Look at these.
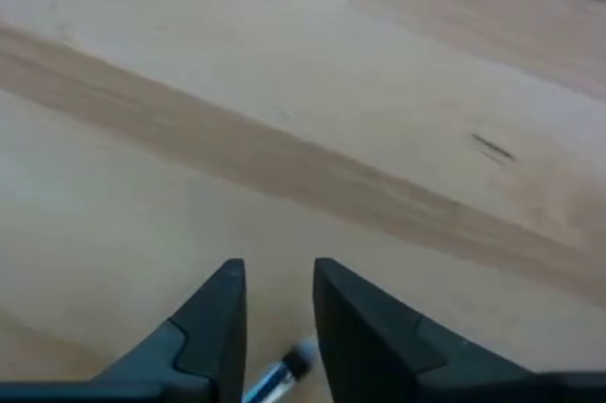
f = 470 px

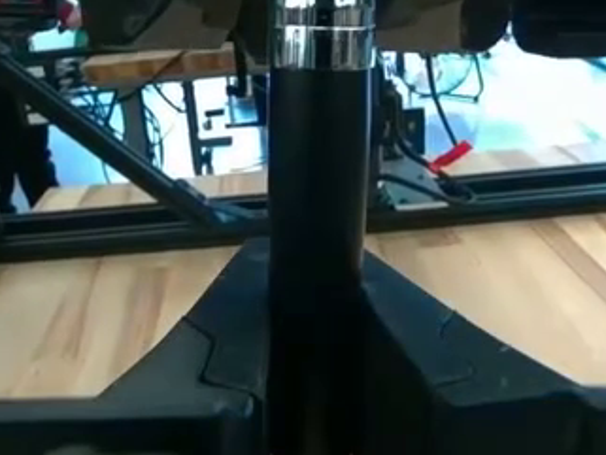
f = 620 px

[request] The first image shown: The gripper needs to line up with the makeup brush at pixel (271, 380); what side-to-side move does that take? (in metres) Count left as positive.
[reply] 0.003
